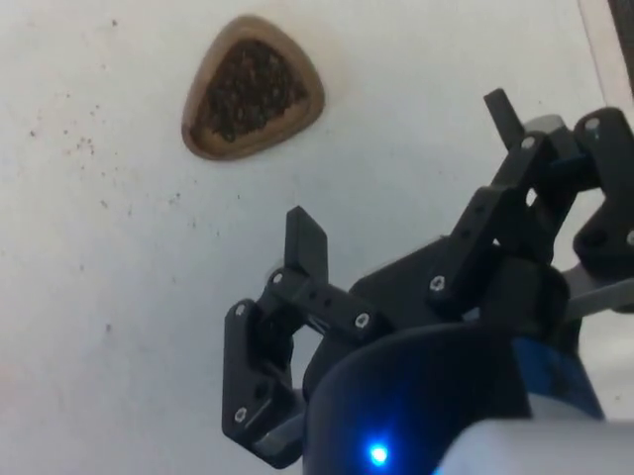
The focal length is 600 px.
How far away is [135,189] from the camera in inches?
16.55

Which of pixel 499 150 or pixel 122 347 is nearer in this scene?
pixel 499 150

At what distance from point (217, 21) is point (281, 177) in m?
0.110

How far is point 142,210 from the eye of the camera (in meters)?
0.429

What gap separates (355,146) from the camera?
414 millimetres

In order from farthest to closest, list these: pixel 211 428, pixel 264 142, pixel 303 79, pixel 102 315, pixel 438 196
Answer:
1. pixel 211 428
2. pixel 102 315
3. pixel 438 196
4. pixel 264 142
5. pixel 303 79

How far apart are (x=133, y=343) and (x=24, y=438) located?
6.17 inches

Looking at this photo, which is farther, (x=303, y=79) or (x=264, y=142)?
(x=264, y=142)

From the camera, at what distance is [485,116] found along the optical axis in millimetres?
408

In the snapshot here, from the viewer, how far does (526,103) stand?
40.6cm

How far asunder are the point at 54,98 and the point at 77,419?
0.971 feet

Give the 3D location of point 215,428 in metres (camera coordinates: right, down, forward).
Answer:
(-0.095, 0.167, 0.559)

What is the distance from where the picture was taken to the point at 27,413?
0.531 meters

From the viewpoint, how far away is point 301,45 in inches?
14.75

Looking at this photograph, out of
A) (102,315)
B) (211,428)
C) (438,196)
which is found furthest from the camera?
(211,428)

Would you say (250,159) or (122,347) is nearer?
(250,159)

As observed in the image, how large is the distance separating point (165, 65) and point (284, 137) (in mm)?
86

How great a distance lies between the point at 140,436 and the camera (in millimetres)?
558

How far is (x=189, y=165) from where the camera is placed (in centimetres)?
41.3

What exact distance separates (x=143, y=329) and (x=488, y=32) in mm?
337

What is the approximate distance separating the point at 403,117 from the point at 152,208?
187mm

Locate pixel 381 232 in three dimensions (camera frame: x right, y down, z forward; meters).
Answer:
(0.048, -0.012, 0.453)

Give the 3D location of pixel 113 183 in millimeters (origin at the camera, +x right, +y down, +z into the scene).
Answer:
(-141, -45, 416)
